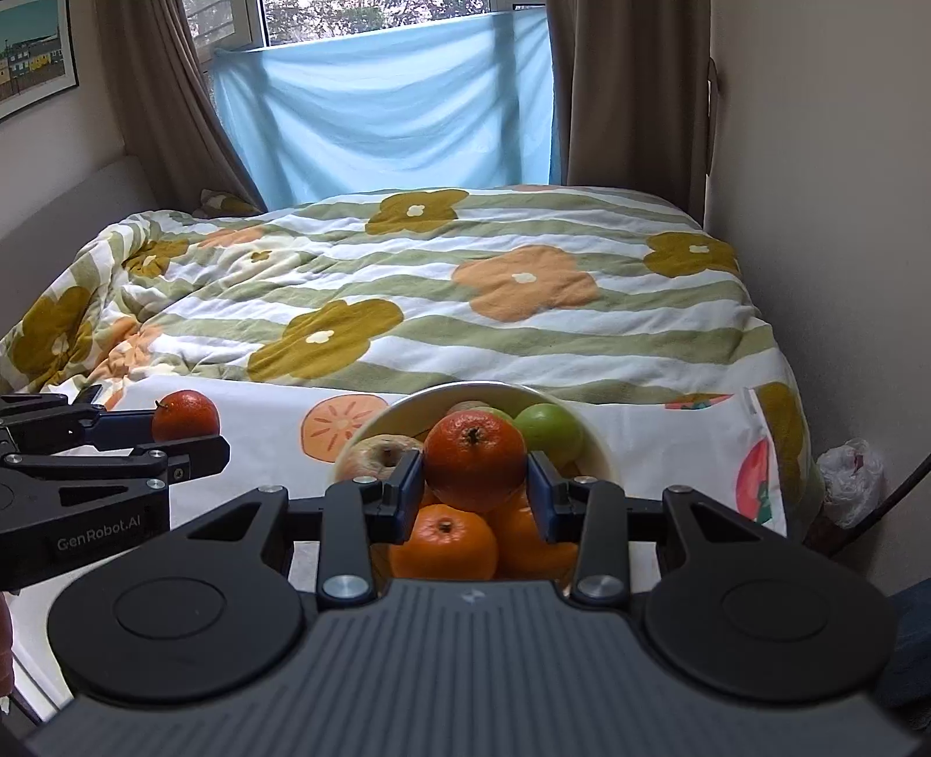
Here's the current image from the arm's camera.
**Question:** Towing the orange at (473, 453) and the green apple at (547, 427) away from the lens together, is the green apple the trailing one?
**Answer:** no

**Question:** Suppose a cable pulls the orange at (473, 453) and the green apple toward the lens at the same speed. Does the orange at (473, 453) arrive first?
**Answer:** yes

